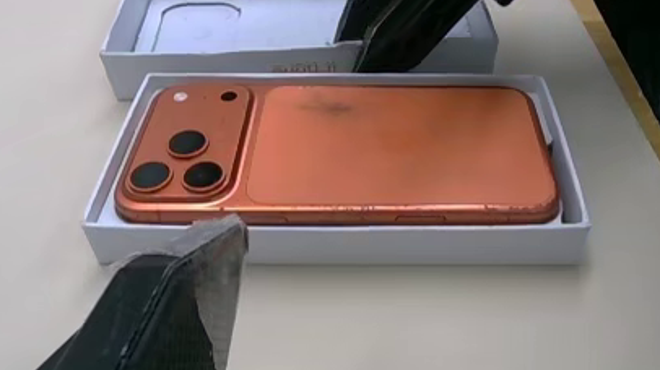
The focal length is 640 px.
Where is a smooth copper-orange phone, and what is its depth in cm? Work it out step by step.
Location: (270, 153)
Endpoints: (132, 151), (548, 156)
Span in the image = √((548 - 132)² + (156 - 151)²) = 416 px
Actual span ≈ 15.7 cm
Depth = focal length × actual span / span in the image = 640 × 15.7 / 416 = 24.2 cm
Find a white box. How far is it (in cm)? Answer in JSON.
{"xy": [560, 240], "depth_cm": 22.0}
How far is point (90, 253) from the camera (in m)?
0.23
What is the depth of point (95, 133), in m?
0.27
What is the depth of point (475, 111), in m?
0.26
